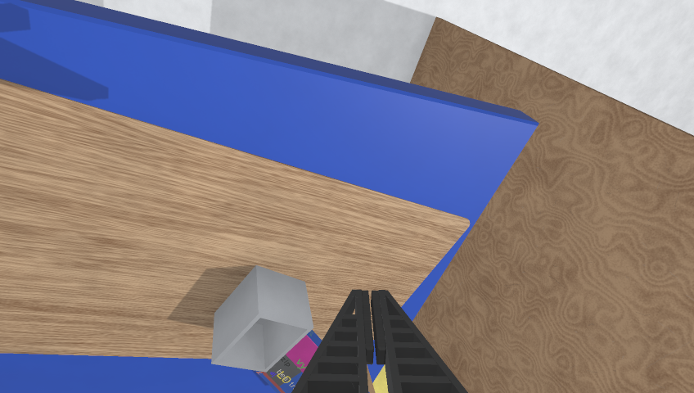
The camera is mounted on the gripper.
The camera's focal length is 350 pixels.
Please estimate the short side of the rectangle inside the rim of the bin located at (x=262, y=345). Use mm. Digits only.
45

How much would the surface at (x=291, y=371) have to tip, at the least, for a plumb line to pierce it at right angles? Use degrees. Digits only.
29

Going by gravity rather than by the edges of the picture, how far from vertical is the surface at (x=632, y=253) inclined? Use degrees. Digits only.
0

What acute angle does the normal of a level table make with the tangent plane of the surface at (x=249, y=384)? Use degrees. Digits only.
90

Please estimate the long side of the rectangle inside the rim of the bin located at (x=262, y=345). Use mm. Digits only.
64

